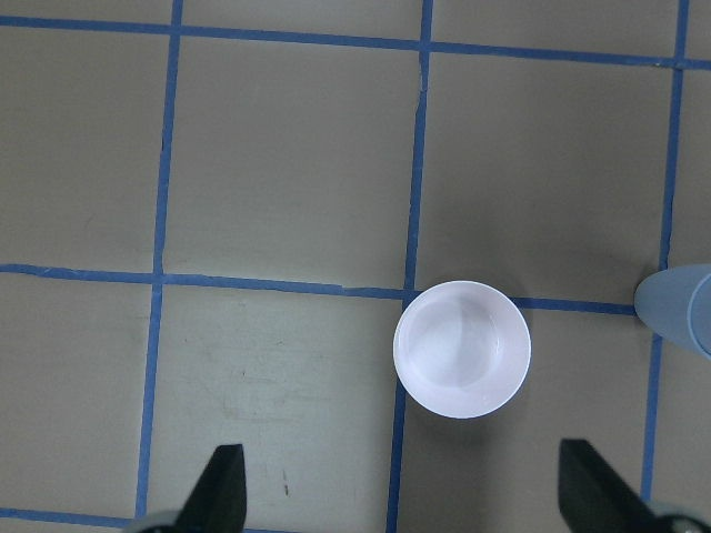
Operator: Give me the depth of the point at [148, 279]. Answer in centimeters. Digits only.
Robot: 49.0
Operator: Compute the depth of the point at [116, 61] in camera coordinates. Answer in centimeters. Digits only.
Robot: 48.9
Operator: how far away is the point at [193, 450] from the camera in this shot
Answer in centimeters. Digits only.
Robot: 49.1
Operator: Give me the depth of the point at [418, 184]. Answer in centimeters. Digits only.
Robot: 48.9
